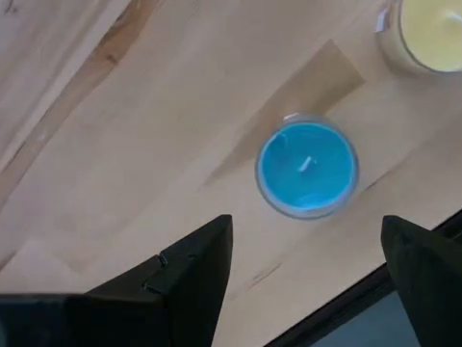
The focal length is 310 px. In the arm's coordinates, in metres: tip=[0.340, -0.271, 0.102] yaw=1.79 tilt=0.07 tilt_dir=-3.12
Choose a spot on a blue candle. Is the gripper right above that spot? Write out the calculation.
Blue candle: at (307, 166)
Going straight down, the gripper lands at: (296, 182)
Gap right in the picture ≈ 0.006 m
Gap up in the picture ≈ 0.009 m
Picture right, in the arm's axes = (cos(yaw), sin(yaw)) = (cos(1.79), sin(1.79)) = (-0.217, 0.976)
Picture up, in the arm's axes = (-sin(yaw), cos(yaw)) = (-0.976, -0.217)
Move = gap right * picture right + gap up * picture up = 0.006 * (-0.217, 0.976) + 0.009 * (-0.976, -0.217) = (-0.010, 0.004) m
New position = tip + move = (0.340, -0.271) + (-0.010, 0.004) = (0.330, -0.267) m
Distance to move = sqrt((-0.010)^2 + 0.004^2) = 0.011 m
Lined up (within 0.02 m)? 0.011 < 0.02, so yes
